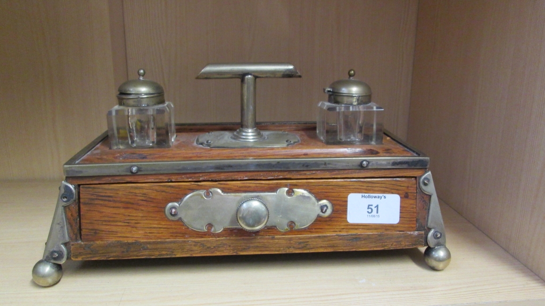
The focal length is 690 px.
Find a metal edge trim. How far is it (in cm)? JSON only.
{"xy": [243, 164], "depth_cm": 54.8}
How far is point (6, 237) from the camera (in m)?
0.629
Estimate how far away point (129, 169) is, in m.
0.541
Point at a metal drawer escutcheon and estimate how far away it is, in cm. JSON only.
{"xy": [248, 210], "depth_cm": 54.5}
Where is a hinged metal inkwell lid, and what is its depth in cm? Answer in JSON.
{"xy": [140, 92], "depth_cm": 58.3}
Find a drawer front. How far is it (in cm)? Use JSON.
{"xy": [153, 199], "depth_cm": 54.8}
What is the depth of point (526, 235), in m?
0.571
